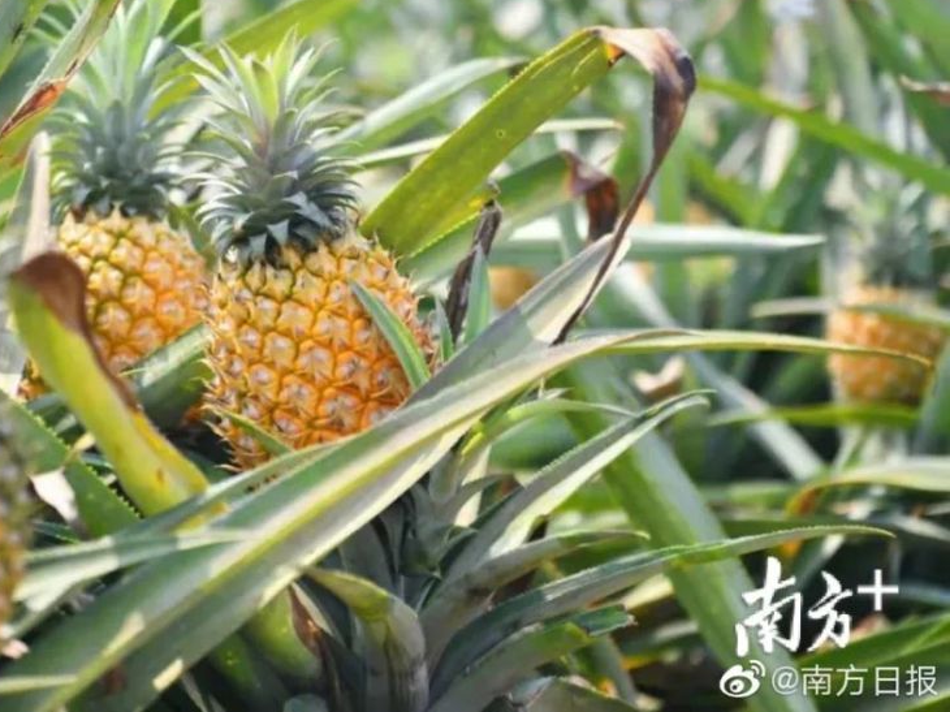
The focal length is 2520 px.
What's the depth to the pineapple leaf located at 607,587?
134 centimetres
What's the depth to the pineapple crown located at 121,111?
147 centimetres
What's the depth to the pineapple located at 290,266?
138 centimetres
